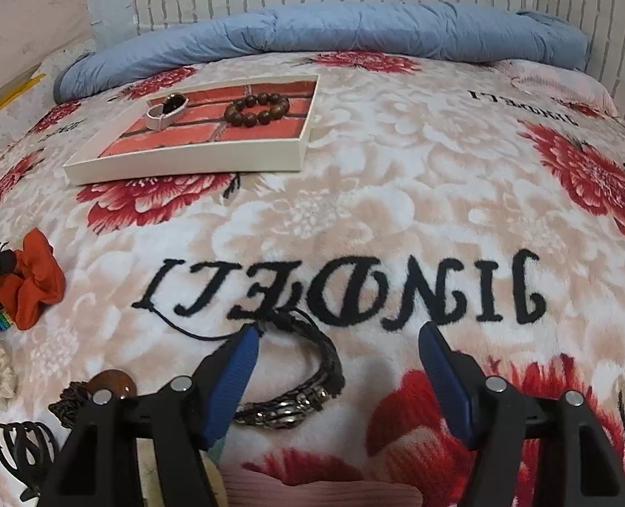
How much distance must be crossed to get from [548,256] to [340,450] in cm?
20.0

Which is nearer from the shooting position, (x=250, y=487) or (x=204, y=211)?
(x=250, y=487)

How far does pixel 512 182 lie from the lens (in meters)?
0.23

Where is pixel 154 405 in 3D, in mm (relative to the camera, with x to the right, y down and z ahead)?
(-45, 42, 65)

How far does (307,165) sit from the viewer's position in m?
0.27

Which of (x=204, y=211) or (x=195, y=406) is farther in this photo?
(x=204, y=211)

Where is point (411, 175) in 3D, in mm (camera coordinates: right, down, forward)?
(88, -71, 245)

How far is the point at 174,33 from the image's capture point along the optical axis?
0.69 metres

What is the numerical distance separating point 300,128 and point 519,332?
306 millimetres

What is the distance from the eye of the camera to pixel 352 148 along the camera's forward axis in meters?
0.28

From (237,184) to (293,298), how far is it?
0.468 ft

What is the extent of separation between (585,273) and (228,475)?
0.890ft

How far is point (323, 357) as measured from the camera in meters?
0.14

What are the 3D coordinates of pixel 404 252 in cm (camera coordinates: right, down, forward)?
(6.0, -0.1, 18.6)

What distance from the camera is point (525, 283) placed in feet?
0.52

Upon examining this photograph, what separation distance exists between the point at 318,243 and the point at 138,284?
0.448 ft

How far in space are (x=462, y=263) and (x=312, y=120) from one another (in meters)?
0.23

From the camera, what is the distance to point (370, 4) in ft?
2.13

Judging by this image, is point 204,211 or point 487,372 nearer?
point 487,372

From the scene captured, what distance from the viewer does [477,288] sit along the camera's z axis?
16.2 cm

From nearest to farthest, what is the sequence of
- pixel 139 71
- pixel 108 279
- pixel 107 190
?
pixel 108 279 < pixel 107 190 < pixel 139 71

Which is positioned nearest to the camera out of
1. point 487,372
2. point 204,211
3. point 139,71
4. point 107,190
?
point 487,372

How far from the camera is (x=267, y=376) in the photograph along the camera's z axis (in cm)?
13.9
